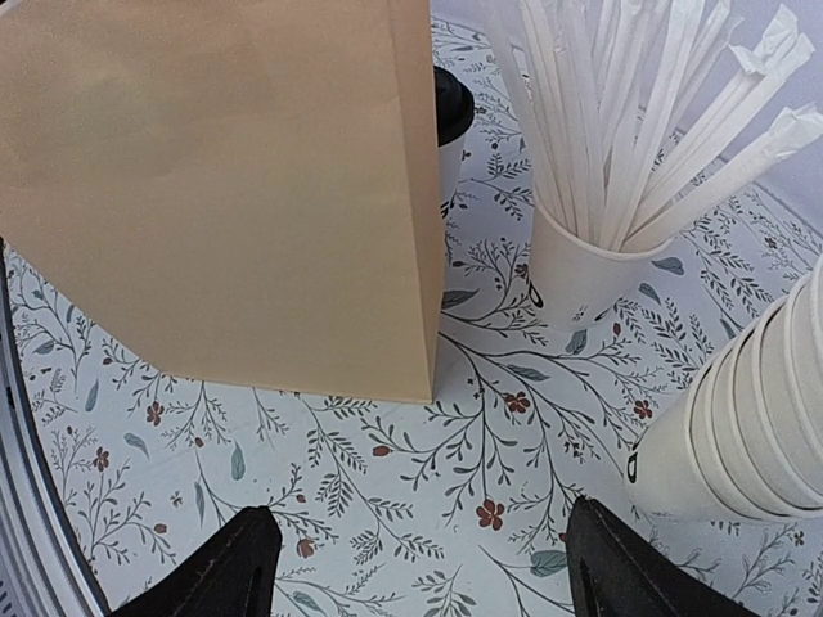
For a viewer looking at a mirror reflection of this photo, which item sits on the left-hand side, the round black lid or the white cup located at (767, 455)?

The white cup.

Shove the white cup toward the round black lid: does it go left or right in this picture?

Left.

